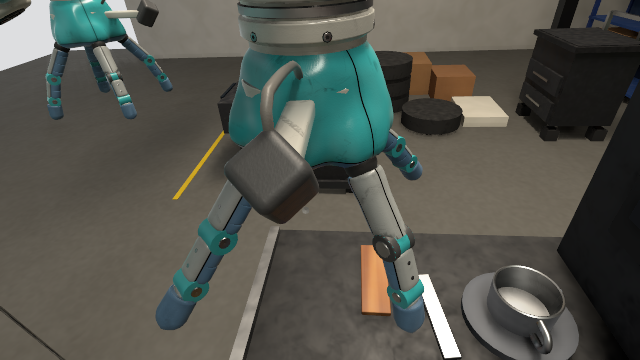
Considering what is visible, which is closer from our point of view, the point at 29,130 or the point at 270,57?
the point at 270,57

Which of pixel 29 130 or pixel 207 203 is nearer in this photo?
pixel 207 203

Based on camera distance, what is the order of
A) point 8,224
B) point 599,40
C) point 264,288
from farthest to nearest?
point 599,40, point 8,224, point 264,288

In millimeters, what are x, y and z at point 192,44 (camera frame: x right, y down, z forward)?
(-2249, -2390, 5934)

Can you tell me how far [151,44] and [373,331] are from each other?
267.90 inches

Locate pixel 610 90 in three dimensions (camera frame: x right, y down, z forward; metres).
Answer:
(2.293, -0.707, 2.656)

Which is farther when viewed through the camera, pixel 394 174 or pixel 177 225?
pixel 394 174

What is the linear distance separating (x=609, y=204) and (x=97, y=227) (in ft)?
8.596

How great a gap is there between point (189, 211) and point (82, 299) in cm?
78.7

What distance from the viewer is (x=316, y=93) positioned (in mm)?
135

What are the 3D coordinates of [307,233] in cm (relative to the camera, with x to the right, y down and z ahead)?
(-2.8, 12.0, 75.7)

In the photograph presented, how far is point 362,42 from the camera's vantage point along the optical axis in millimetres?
144

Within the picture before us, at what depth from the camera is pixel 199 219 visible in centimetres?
227.8

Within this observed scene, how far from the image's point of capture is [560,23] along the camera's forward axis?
3.870 meters

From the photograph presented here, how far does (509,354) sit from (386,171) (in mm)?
2202

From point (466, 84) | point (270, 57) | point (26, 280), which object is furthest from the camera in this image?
point (466, 84)

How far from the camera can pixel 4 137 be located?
3.548 meters

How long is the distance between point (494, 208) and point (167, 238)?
2.135 metres

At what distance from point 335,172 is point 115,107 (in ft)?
10.746

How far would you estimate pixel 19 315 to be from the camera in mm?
1712

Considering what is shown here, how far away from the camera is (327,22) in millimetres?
125

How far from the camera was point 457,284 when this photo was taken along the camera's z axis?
2.047 ft

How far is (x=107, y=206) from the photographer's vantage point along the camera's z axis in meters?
2.449
